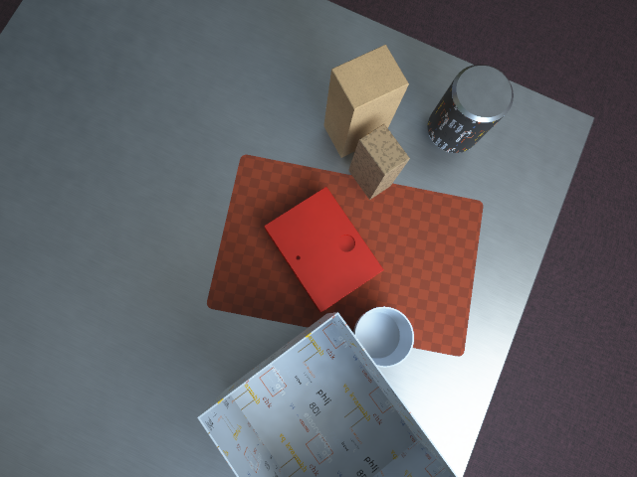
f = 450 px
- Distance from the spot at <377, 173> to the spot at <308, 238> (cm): 12.2 centimeters
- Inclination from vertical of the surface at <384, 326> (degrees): 90°
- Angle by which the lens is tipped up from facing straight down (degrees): 10°
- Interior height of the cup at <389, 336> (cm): 4.8 centimeters
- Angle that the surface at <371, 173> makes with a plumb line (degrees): 0°
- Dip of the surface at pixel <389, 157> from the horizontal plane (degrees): 0°
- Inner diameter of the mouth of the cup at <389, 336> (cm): 6.6 centimeters
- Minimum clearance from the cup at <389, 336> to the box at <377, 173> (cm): 14.5 centimeters
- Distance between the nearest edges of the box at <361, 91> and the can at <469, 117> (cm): 6.3 centimeters
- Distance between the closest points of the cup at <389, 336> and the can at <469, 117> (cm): 23.4 centimeters
